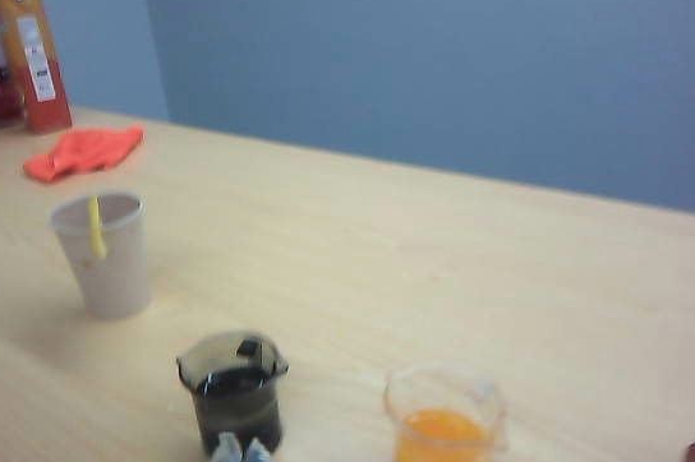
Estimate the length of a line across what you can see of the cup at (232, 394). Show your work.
Real span ≈ 6.6 cm
Opposite edges: (230, 332), (234, 434)
Span in the image = √((234 − 230)² + (434 − 332)²) = 102 px
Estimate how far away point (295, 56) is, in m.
2.055
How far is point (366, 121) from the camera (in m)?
1.951
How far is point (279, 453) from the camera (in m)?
0.354
